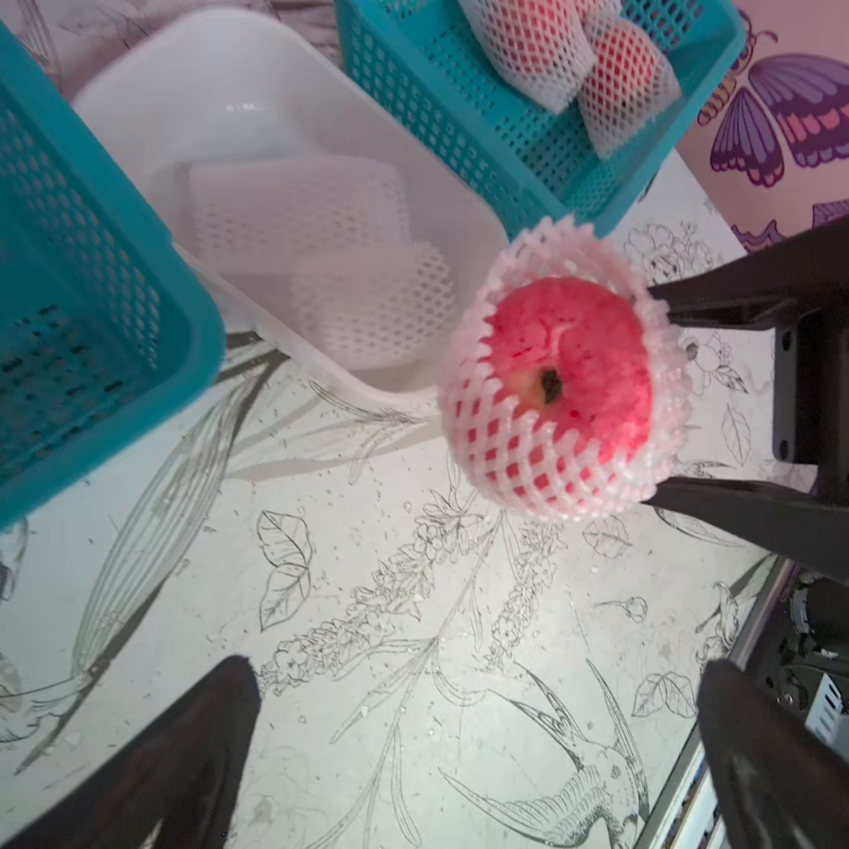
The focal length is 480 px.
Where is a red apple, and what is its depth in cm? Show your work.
Position in the image: (567, 349)
Edges: (552, 278), (585, 445)
Size in the image = sqrt((585 - 552)^2 + (445 - 278)^2) = 170 px
Physical size ≈ 4.8 cm
Depth = focal length * physical size / size in the image = 480 * 4.8 / 170 = 13.6 cm
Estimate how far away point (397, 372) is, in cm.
31.9
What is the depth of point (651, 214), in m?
0.50
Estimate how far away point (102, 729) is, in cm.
24.6
